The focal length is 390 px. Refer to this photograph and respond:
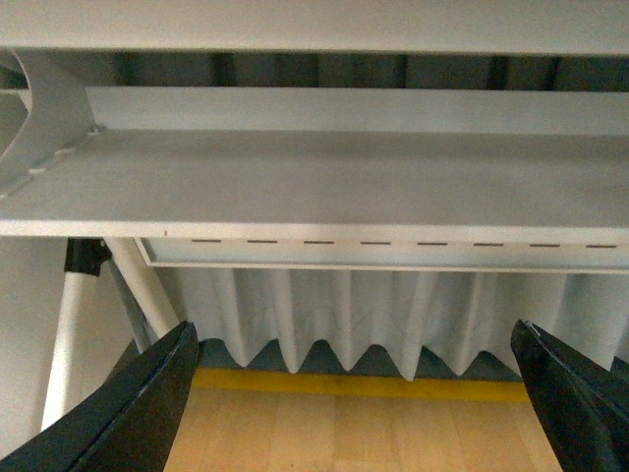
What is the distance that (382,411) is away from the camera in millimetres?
759

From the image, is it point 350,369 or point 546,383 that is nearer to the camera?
point 546,383

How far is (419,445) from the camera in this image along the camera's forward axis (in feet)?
2.326

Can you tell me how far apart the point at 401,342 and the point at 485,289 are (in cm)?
19.6

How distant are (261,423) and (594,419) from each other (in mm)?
762

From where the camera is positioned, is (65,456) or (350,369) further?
(350,369)

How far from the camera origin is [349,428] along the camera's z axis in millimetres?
737

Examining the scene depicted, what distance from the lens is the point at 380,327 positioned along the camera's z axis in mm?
834

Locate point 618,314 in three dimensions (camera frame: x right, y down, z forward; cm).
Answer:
(53.6, 12.7, 68.3)

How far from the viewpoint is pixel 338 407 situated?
76.8cm

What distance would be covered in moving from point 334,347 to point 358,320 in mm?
77

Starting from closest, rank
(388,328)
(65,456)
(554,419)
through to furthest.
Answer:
(65,456)
(554,419)
(388,328)

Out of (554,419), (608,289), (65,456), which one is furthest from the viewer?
(608,289)

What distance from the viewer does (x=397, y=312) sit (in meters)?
0.804

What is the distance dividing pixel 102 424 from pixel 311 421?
29.63 inches

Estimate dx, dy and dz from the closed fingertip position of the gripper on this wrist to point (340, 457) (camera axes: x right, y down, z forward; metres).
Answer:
(0.038, 0.365, 0.595)

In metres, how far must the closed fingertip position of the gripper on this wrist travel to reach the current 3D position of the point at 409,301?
0.704

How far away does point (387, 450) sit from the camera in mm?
704

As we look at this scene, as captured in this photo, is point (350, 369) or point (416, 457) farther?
point (350, 369)

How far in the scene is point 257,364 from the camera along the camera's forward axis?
846 millimetres

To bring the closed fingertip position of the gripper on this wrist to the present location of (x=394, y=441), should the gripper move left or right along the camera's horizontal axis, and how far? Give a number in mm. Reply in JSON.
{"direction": "right", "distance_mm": 139}

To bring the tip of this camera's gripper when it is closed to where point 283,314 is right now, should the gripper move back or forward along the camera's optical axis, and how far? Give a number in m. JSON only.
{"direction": "forward", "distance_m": 0.649}

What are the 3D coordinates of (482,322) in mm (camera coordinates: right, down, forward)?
(349, 167, 812)

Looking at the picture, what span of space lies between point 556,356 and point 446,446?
738mm

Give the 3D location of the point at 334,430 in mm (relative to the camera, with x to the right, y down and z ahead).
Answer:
(39, 355, 736)

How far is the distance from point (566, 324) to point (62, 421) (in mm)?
895

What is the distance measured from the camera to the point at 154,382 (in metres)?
0.077
